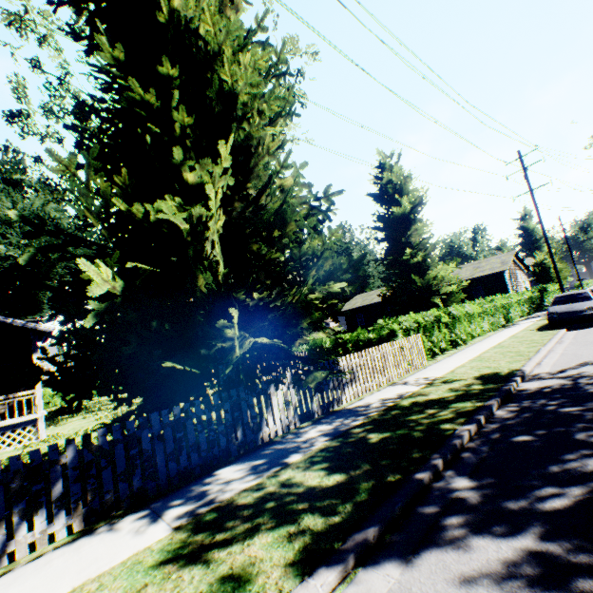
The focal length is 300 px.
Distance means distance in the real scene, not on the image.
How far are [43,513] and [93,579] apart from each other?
1.59 metres

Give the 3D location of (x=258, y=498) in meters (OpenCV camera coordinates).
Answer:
(-0.51, 2.68, 4.02)

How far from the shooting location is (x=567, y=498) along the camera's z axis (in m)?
3.05

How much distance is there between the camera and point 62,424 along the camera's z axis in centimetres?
1601

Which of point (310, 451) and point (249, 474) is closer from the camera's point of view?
point (249, 474)

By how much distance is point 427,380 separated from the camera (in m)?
9.01

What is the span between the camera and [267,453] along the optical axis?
18.4 feet

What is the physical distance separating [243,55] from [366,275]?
172 feet

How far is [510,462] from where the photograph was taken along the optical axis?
3923 mm

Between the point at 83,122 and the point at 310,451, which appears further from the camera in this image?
the point at 83,122

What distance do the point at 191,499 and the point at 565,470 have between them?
479 centimetres

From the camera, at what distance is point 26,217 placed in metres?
5.21

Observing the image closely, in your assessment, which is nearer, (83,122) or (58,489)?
(58,489)

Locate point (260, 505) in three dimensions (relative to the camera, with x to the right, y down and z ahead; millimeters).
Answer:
(-452, 2648, 3842)

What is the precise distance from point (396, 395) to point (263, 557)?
5.84 meters

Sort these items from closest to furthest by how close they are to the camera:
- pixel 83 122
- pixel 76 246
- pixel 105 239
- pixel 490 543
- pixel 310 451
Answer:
pixel 490 543
pixel 310 451
pixel 76 246
pixel 83 122
pixel 105 239

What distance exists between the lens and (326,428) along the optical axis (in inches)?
253

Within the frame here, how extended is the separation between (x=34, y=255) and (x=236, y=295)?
11.5ft

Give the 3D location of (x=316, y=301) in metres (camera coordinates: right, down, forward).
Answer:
(0.43, 0.11, 6.39)

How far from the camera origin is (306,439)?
596cm

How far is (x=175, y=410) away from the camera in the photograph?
17.6 feet

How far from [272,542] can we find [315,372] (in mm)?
2980

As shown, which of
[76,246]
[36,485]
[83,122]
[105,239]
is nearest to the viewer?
[36,485]
